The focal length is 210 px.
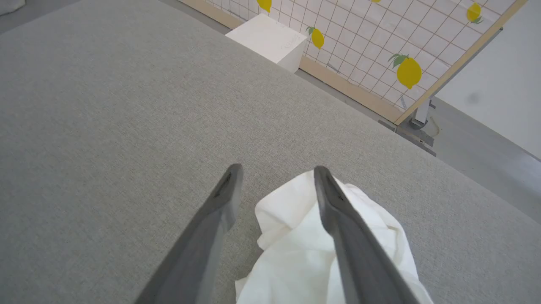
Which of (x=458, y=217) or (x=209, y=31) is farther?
(x=209, y=31)

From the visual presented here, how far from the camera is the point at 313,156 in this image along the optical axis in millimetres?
259

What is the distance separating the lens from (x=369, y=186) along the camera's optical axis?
25.1 cm

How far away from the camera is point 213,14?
95.4cm

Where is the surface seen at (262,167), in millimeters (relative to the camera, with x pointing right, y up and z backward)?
(-9, -20, -239)

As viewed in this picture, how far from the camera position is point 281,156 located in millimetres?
251

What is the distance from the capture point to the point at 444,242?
23.2 centimetres

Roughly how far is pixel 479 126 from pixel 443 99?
0.179 m

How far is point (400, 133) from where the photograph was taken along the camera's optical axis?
795mm

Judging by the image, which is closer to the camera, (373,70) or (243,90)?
(243,90)

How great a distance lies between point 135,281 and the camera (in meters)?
0.174

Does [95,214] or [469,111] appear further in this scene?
[469,111]

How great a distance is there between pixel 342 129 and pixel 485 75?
75.4 cm

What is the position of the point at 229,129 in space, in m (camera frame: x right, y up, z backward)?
(-0.051, 0.027, -0.260)

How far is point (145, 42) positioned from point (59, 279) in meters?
0.327

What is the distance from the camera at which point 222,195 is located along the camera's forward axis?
87mm

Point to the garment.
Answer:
(291,245)

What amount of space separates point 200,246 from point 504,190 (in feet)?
3.714
